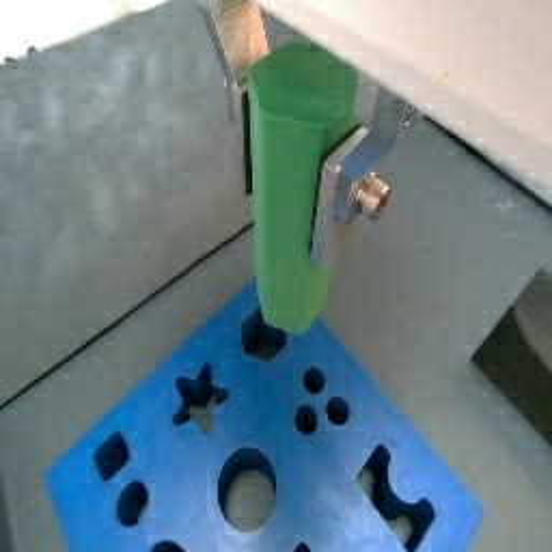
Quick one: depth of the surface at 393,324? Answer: 36.2 centimetres
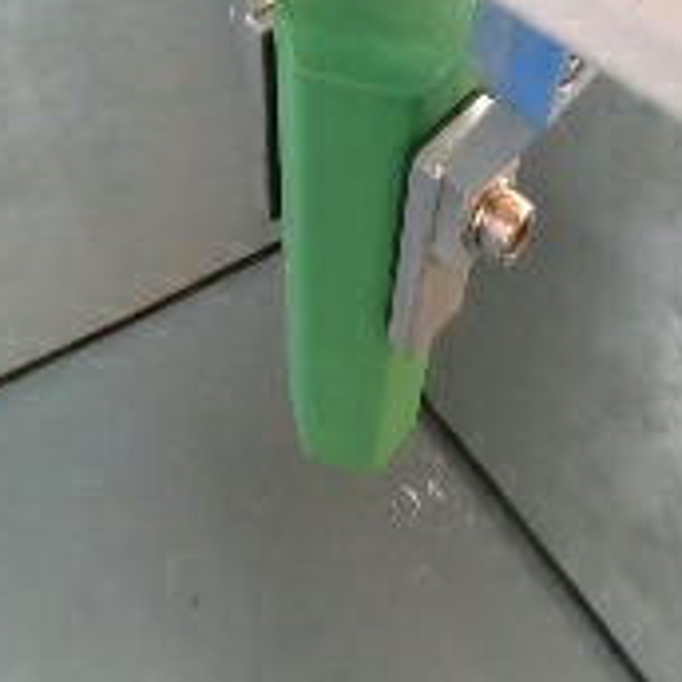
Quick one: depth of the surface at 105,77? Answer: 37.9 centimetres
